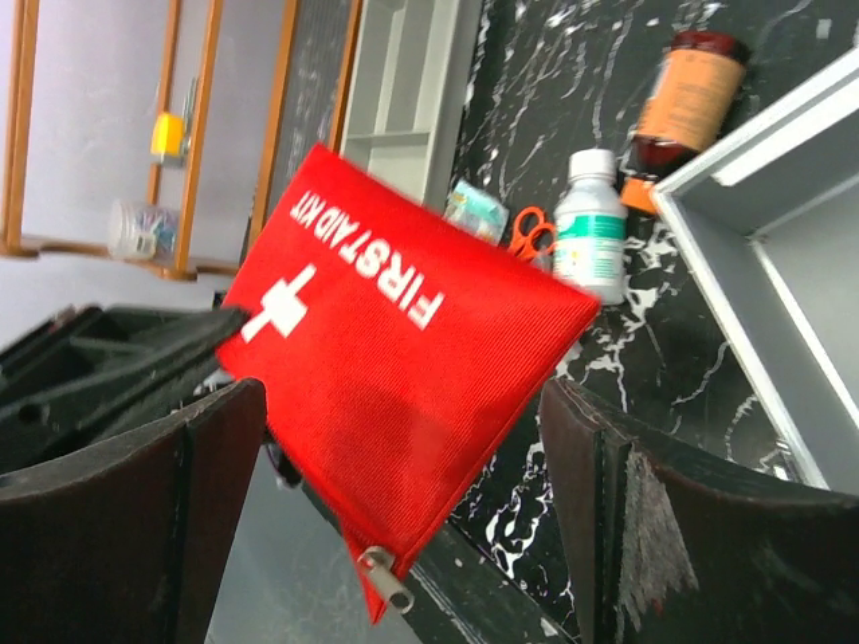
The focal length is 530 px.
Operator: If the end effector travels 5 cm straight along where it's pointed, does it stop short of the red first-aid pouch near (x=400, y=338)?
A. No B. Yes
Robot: A
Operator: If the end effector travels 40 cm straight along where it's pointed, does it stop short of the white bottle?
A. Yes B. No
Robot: B
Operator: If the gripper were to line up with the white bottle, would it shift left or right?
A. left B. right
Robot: B
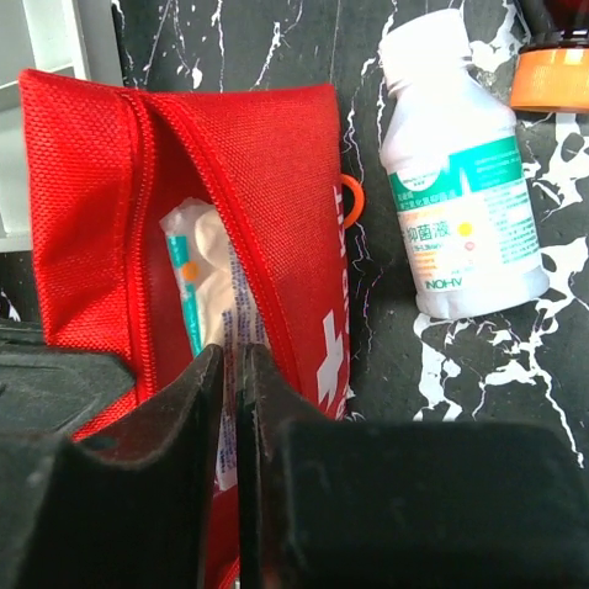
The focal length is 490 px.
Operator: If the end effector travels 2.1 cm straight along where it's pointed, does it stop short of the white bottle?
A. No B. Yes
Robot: B
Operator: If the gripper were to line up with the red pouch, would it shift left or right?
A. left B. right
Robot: A
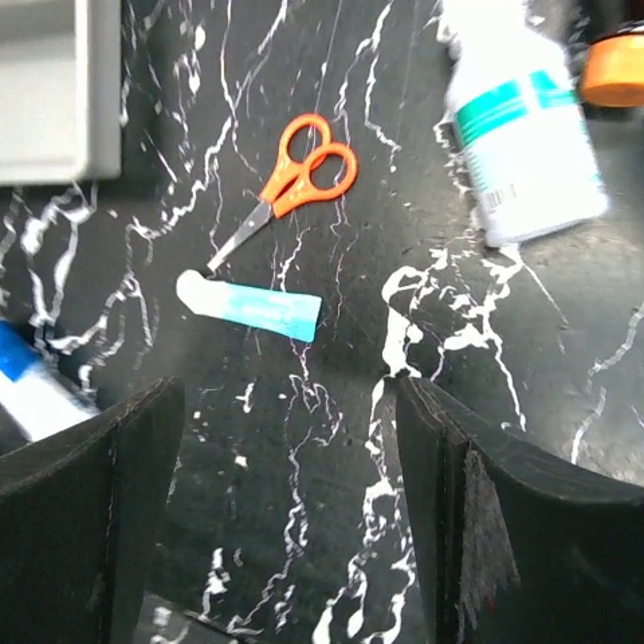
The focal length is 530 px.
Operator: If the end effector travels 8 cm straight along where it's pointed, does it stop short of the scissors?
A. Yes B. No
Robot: A
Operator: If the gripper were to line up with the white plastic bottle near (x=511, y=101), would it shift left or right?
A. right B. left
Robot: A
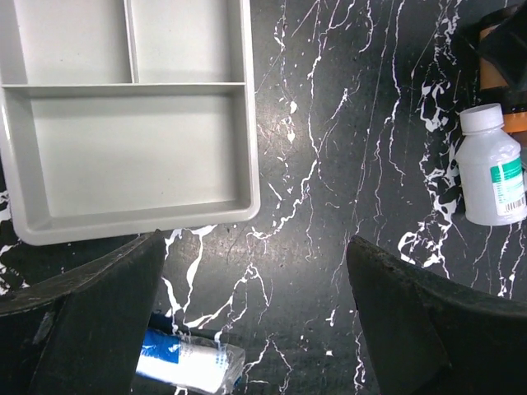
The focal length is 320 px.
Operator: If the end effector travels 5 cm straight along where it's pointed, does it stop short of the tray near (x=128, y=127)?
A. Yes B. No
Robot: A
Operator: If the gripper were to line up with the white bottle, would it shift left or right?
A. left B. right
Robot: B
